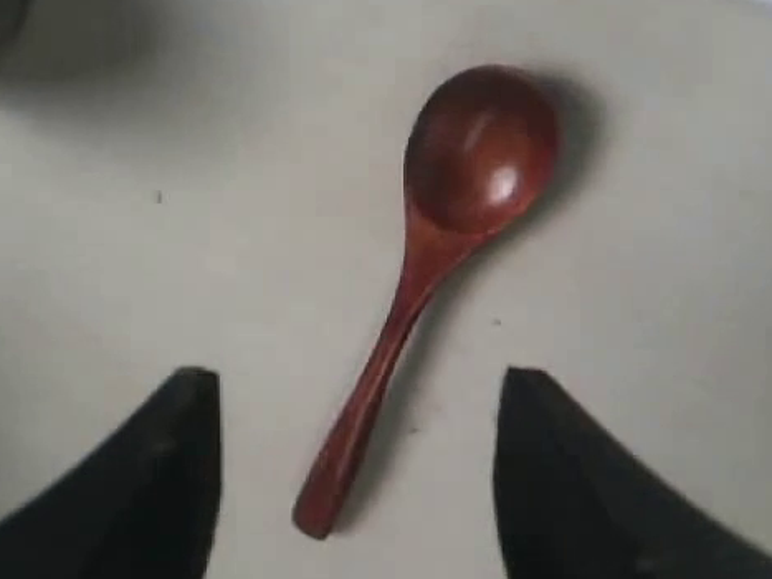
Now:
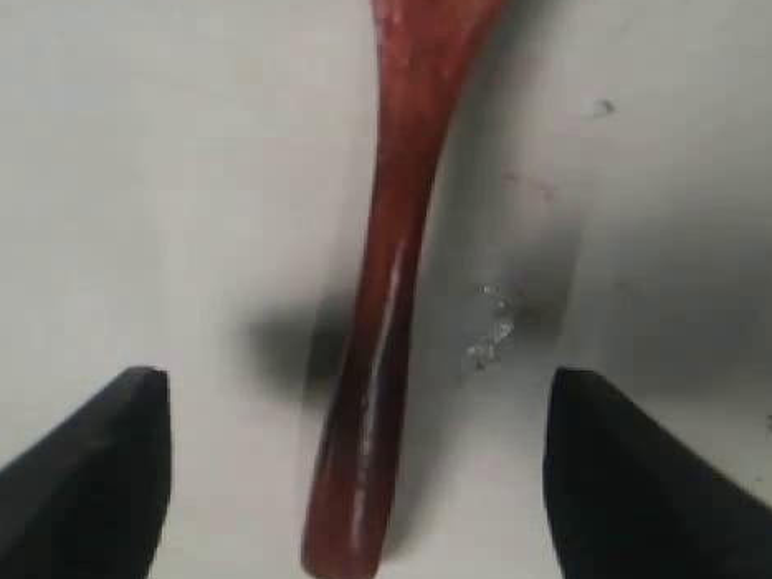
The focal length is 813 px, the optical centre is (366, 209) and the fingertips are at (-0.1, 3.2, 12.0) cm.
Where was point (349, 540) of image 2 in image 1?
[325, 500]
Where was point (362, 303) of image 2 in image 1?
[364, 375]
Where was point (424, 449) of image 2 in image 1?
[374, 468]
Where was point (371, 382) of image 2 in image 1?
[359, 415]
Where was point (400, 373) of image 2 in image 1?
[373, 418]
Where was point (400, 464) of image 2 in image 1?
[361, 474]
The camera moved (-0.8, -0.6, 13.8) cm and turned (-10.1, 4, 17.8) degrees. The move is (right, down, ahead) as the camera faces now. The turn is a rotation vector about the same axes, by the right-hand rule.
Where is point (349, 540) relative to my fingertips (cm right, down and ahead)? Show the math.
Match in image 1: (325, 500)
Lens distortion: small
With the camera's turn undone = (325, 500) rotated by (10.1, -4, -17.8) degrees = (337, 356)
Shift in y = 356 - 540 = -184 px
Pixels from centre = 356 - 209 = 147 px
Depth = (focal length * move down - pixels from centre * move ahead) / shift = (813 * (-0.6) - 147 * 13.8) / (-184) = (-487.8 - 2028.6) / (-184) = -2516.4 / (-184) = 13.7 cm
Right of the camera = (x - centre x) * depth / focal length = (349 - 366) * 13.7 / 813 = -0.3 cm
Down from the camera = (y - centre y) * depth / focal length = (540 - 209) * 13.7 / 813 = 5.6 cm
Offset = (right, down, depth) - fingertips = (-0.3, 5.6, 13.7) - (-0.1, 3.2, 12.0) = (-0.2, 2.4, 1.7) cm
Between the fingers? no
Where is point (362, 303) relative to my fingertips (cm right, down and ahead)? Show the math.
Match in image 1: (364, 375)
Lens distortion: small
With the camera's turn undone = (364, 375) rotated by (10.1, -4, -17.8) degrees = (337, 233)
Shift in y = 233 - 303 = -70 px
Pixels from centre = 233 - 209 = 24 px
Depth = (focal length * move down - pixels from centre * move ahead) / shift = (813 * (-0.6) - 24 * 13.8) / (-70) = (-487.8 - 331.2) / (-70) = -819 / (-70) = 11.7 cm
Right of the camera = (x - centre x) * depth / focal length = (362 - 366) * 11.7 / 813 = -0.1 cm
Down from the camera = (y - centre y) * depth / focal length = (303 - 209) * 11.7 / 813 = 1.4 cm
Offset = (right, down, depth) - fingertips = (-0.1, 1.4, 11.7) - (-0.1, 3.2, 12.0) = (0.0, -1.8, -0.3) cm
Between the fingers? no
